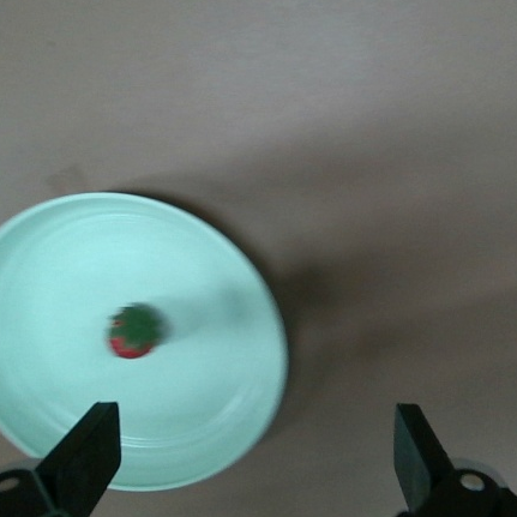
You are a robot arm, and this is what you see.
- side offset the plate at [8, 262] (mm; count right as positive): -156
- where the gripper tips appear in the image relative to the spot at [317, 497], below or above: above
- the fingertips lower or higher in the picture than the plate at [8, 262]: lower
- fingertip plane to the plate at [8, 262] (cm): 11.3
